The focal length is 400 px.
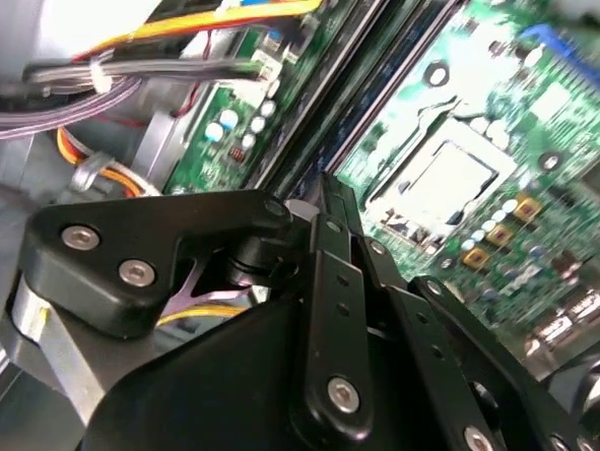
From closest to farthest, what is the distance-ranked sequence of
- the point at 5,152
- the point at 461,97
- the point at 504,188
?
the point at 5,152
the point at 461,97
the point at 504,188

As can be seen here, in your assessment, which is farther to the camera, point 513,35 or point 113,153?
point 113,153

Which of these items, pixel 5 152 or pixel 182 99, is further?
pixel 182 99

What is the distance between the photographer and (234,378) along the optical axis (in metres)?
0.067

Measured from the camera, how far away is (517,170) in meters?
0.201

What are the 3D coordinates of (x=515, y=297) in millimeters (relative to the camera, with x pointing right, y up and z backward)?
(133, -44, -246)

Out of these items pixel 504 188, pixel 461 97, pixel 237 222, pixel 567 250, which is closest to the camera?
pixel 237 222

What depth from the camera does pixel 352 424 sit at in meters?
0.061

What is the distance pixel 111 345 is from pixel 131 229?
0.079 ft

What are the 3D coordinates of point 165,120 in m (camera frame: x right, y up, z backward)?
(-0.066, 0.052, -0.198)

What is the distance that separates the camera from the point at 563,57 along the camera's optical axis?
167 millimetres

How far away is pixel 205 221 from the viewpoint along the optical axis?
9.8cm

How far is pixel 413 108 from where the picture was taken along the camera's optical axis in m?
0.186

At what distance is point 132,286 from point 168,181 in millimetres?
153

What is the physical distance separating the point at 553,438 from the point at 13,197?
174 mm

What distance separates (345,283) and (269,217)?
0.031 meters

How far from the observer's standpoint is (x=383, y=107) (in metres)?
0.186

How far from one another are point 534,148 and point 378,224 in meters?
0.085

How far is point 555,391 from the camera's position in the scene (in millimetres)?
202

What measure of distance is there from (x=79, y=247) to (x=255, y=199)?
0.176 ft

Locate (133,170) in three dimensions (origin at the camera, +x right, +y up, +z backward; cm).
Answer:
(-8.8, 2.9, -21.1)

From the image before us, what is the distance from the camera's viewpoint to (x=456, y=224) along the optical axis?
8.40 inches

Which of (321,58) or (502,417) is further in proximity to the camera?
(321,58)
